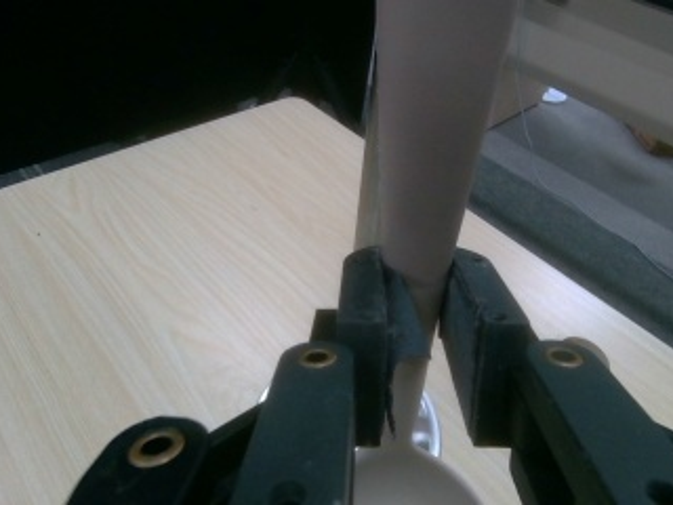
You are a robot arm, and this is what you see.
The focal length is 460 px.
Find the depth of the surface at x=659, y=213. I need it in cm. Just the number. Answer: 141.0
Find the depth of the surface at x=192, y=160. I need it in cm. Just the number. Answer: 56.3
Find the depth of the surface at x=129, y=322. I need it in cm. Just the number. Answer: 40.7
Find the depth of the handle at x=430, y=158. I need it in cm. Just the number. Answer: 7.3
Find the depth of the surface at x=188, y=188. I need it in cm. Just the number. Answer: 52.8
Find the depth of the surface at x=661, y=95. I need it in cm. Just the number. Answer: 111.1
